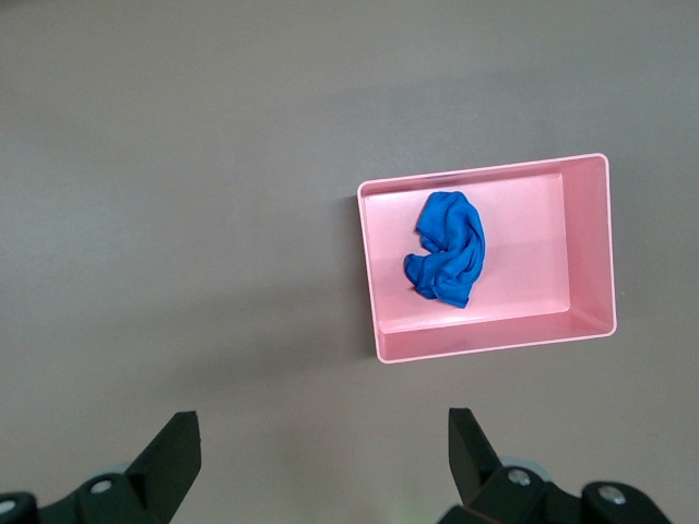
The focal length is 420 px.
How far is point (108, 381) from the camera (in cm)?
66.1
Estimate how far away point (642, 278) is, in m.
0.642
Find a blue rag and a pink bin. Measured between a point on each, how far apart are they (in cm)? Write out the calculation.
Blue rag: pixel (450, 228), depth ≈ 59.7 cm
Pink bin: pixel (544, 286), depth ≈ 64.8 cm
Difference across the image ≈ 17.9 cm
Depth difference = 64.8 - 59.7 = 5.1 cm
Distance = √(difference across the image² + depth difference²) = √(17.9² + 5.1²) = 18.6 cm
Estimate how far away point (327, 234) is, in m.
0.633
